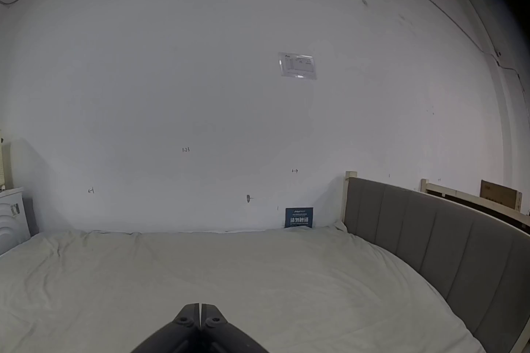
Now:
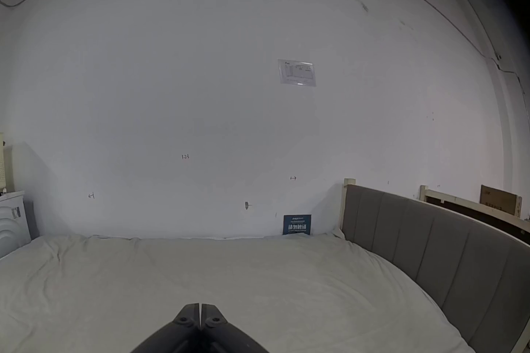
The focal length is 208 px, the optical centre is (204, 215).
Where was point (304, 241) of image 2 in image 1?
[307, 234]
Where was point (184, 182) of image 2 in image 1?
[185, 176]
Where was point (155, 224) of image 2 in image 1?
[155, 218]
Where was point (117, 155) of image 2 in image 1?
[117, 150]
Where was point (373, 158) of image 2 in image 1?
[374, 151]
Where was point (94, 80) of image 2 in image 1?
[93, 74]
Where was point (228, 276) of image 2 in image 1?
[232, 269]
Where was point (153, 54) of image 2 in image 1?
[152, 47]
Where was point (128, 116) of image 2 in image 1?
[127, 110]
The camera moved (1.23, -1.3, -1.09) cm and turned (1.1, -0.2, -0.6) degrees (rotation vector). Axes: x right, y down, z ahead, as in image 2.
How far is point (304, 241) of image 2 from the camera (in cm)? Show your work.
Same point in image 1: (307, 234)
Lens distortion: too large to triangulate
Depth by eye ~ 101.9 cm
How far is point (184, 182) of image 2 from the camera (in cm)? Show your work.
Same point in image 1: (185, 176)
Lens distortion: small
Corrected for the turn = (185, 176) rotated by (-1.1, 0.2, 0.6) degrees = (186, 180)
Parallax in x = 186 - 184 = 2 px, too small to triangulate
Depth by eye ~ 116.7 cm
